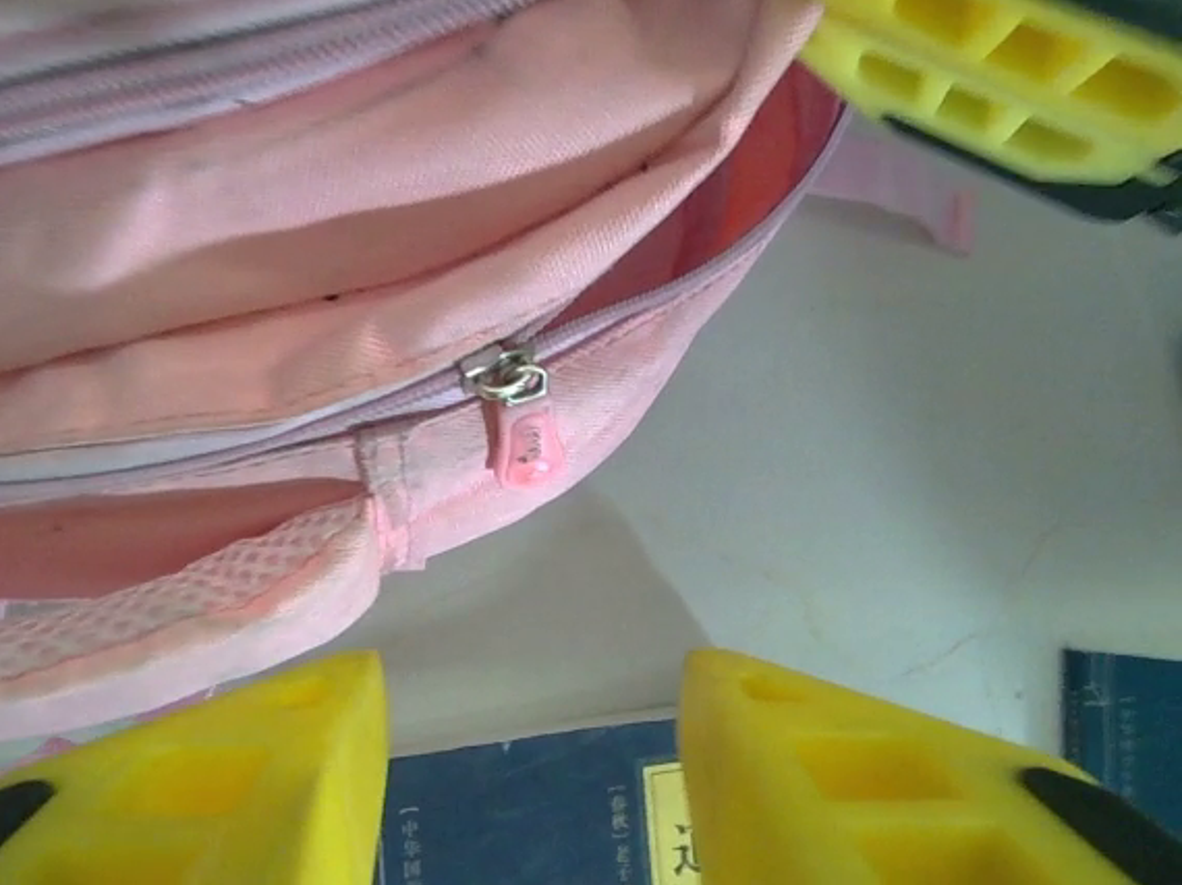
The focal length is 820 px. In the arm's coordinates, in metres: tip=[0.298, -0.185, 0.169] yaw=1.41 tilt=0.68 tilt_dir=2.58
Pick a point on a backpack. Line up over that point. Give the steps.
Backpack: at (299, 224)
Where the gripper would land: (376, 596)
Offset right in the image ≈ -0.027 m
Offset up in the image ≈ 0.059 m
Image right, in the arm's axes = (cos(yaw), sin(yaw)) = (cos(1.41), sin(1.41)) = (0.160, 0.987)
Image up, in the arm's axes = (-sin(yaw), cos(yaw)) = (-0.987, 0.160)
Move = offset right * image right + offset up * image up = -0.027 * (0.160, 0.987) + 0.059 * (-0.987, 0.160) = (-0.063, -0.017) m
Goal = tip + move = (0.298, -0.185) + (-0.063, -0.017) = (0.235, -0.202) m
Length of the move = sqrt((-0.063)^2 + (-0.017)^2) = 0.065 m
Lined up before the move (within 0.02 m)? 0.065 >= 0.02, so no
